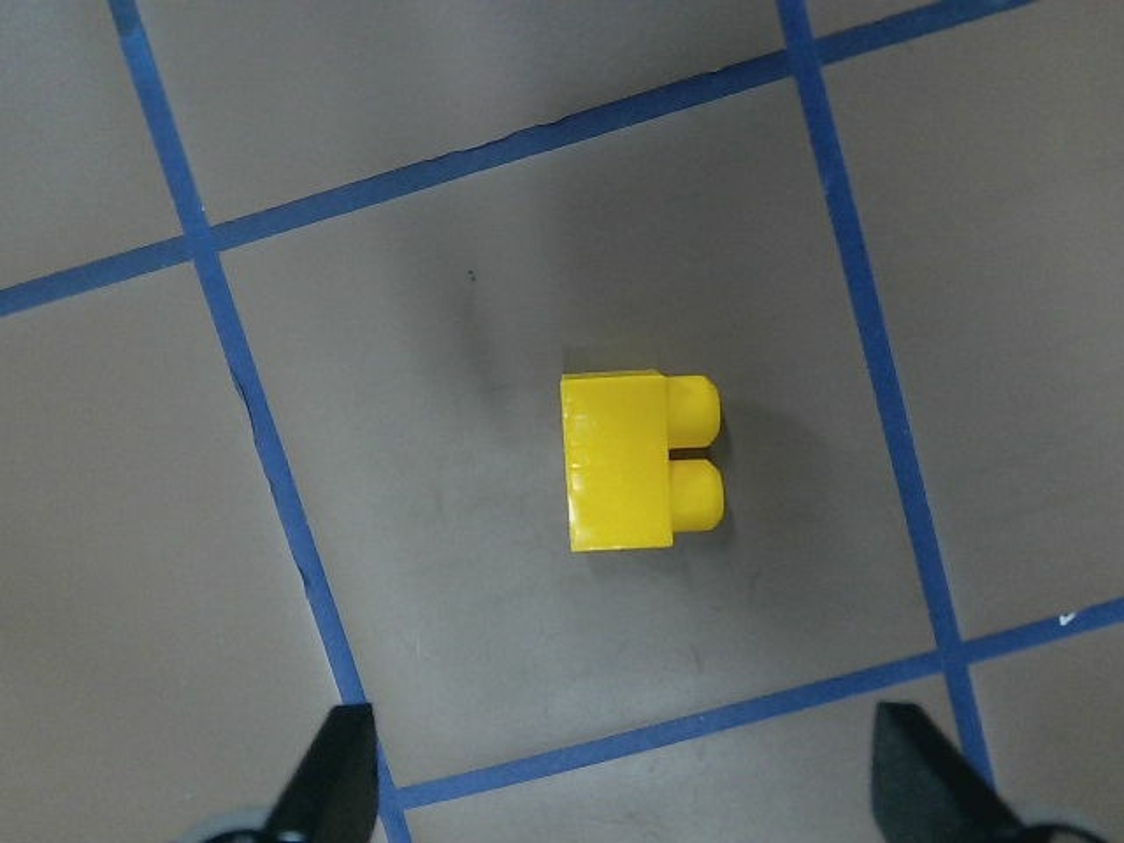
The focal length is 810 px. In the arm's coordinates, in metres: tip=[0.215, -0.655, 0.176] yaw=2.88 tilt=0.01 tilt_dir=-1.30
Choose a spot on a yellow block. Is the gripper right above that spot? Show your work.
Yellow block: pixel (634, 496)
Spot straight below the gripper: (606, 544)
Gap right in the image ≈ 0.011 m
Gap up in the image ≈ 0.018 m
Image right, in the arm's axes = (cos(yaw), sin(yaw)) = (cos(2.88), sin(2.88)) = (-0.966, 0.259)
Image up, in the arm's axes = (-sin(yaw), cos(yaw)) = (-0.259, -0.966)
Move = gap right × image right + gap up × image up = 0.011 × (-0.966, 0.259) + 0.018 × (-0.259, -0.966) = (-0.015, -0.015) m
Goal = tip + move = (0.215, -0.655) + (-0.015, -0.015) = (0.200, -0.670) m
Length of the move = √((-0.015)² + (-0.015)²) = 0.021 m
Lined up (within 0.02 m)? 0.021 ≥ 0.02, so no
